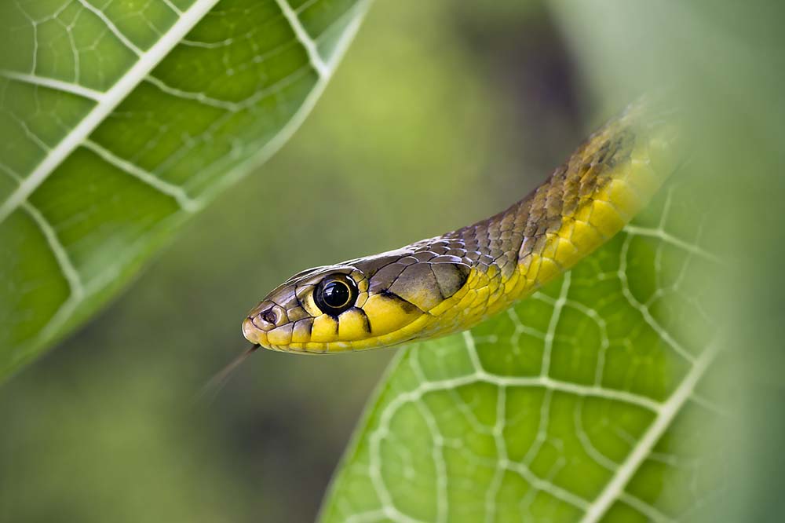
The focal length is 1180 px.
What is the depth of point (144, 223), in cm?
13.8
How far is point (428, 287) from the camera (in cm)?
14.9
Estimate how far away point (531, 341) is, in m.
0.136
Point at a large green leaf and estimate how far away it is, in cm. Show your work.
Position in the image: (558, 398)
Edges: (326, 521), (712, 307)
Size in pixels = sqrt((712 - 326)^2 + (521 - 307)^2) = 441 px
Physical size: about 5.0 cm
Distance from the camera = focal length * physical size / size in pixels = 1180 * 5.0 / 441 = 13.4 cm
